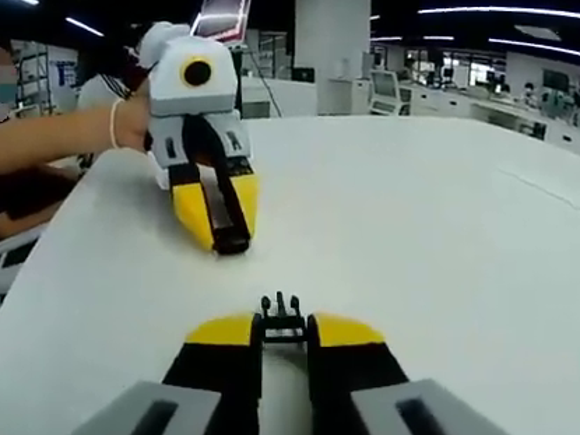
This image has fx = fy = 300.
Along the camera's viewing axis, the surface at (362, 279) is 7.1 in out.
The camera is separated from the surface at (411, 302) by 6.3 in.
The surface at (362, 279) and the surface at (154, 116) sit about 8.5 in from each other.
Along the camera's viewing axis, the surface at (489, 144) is 24.2 in out.
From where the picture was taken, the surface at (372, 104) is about 130.6 in away.
